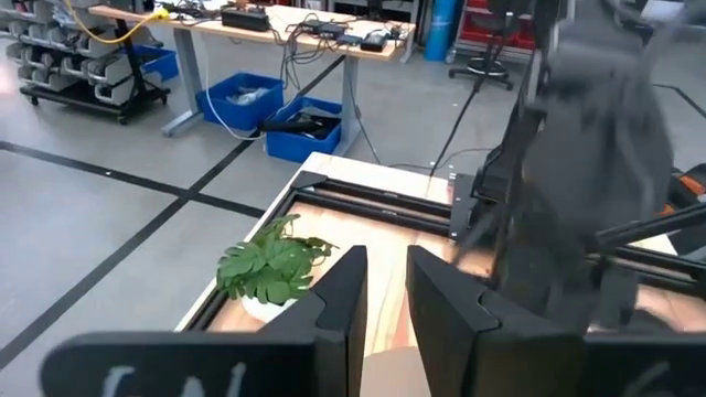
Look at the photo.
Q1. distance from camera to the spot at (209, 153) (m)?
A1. About 2.4 m from the camera.

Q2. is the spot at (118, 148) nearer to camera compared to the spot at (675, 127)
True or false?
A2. true

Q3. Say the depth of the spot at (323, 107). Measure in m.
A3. Depth: 2.6 m.

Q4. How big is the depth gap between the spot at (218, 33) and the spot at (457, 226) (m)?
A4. I'd say 1.3 m.

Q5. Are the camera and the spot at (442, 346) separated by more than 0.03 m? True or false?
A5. true

